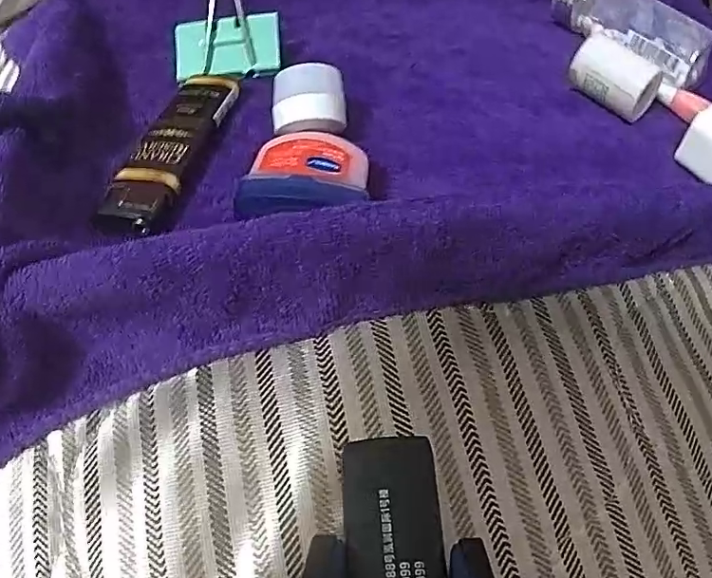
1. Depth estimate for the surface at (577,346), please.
6.2 inches
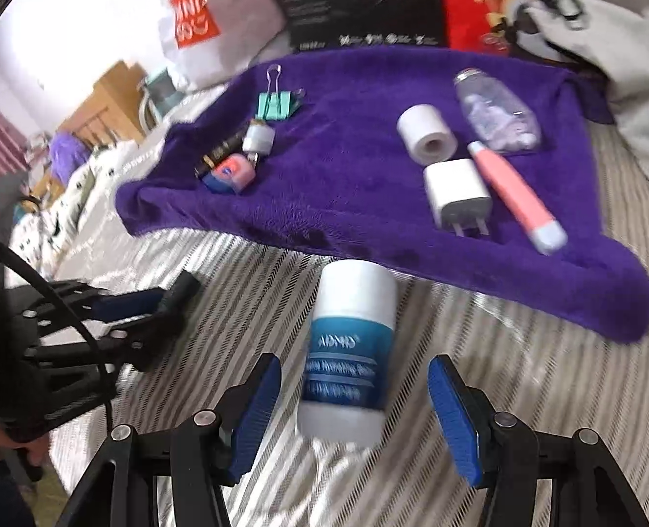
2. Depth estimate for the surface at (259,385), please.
3.7 inches
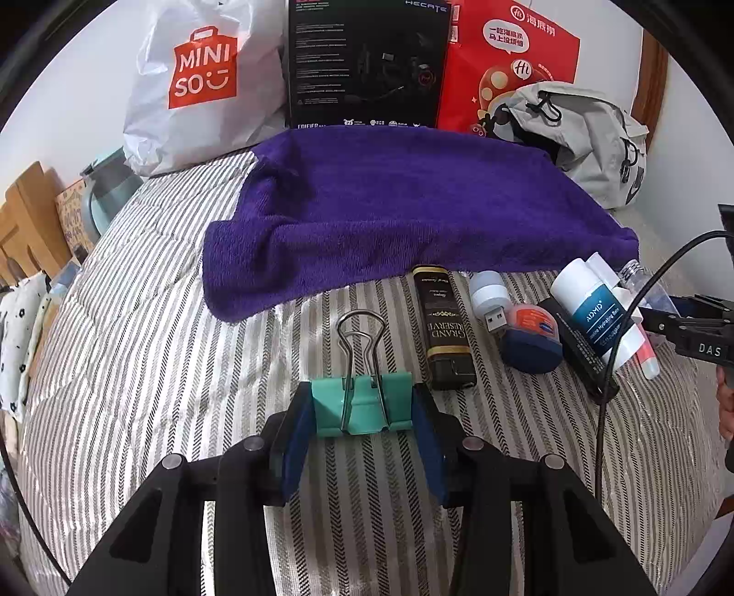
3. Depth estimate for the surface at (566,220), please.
9.2 inches
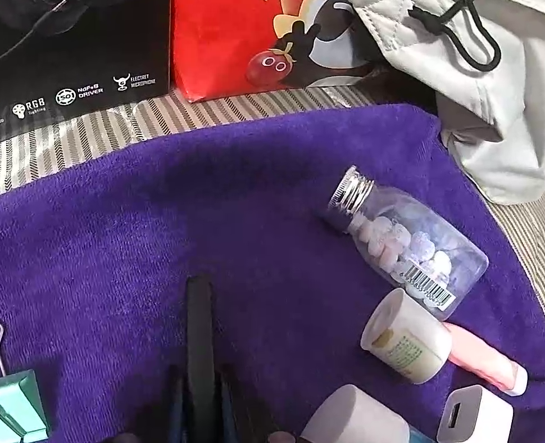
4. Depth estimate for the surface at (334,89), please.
10.2 inches
